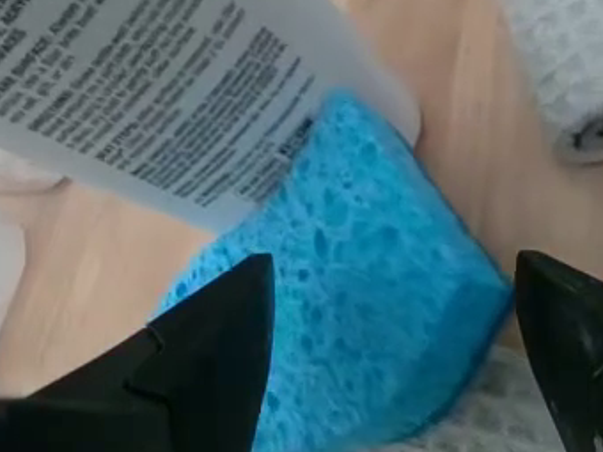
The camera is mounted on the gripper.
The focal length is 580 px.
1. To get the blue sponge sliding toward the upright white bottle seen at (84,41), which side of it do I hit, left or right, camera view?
Right.
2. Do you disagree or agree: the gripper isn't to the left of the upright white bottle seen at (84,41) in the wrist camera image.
Agree.
